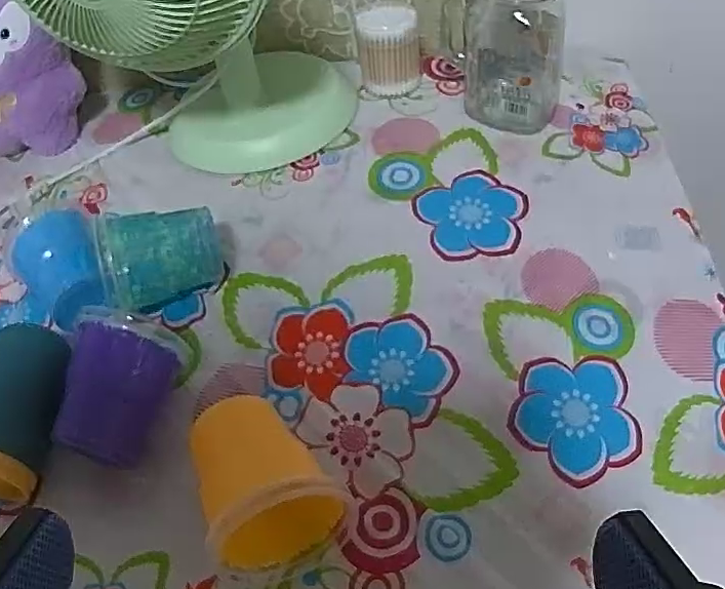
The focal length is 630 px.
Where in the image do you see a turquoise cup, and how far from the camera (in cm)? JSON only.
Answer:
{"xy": [162, 245], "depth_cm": 39.7}

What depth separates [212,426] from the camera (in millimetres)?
313

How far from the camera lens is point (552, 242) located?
0.435m

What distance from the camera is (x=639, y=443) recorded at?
0.334 meters

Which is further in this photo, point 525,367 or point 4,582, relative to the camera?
point 525,367

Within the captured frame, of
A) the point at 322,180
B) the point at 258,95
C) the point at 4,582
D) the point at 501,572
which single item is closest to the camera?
the point at 4,582

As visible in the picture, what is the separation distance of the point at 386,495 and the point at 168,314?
203 millimetres

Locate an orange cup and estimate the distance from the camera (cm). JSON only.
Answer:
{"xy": [259, 481], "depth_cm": 27.0}

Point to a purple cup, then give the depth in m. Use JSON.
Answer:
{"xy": [116, 389], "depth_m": 0.331}

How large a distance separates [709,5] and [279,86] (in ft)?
1.473

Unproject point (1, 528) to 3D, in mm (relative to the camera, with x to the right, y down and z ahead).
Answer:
(-230, 147, 335)

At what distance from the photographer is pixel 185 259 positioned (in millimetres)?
403

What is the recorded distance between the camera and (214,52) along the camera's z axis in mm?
418

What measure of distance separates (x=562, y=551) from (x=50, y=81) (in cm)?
57.9

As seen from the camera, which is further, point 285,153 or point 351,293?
point 285,153

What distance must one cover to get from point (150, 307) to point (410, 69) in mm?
314

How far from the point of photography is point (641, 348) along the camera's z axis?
1.229 feet

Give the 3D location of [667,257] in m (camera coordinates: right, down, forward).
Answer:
(0.219, -0.029, 0.418)

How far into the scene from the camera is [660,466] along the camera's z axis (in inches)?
12.76

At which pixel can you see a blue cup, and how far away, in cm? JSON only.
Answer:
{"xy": [49, 256], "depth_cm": 40.0}

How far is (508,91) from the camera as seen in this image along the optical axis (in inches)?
18.84
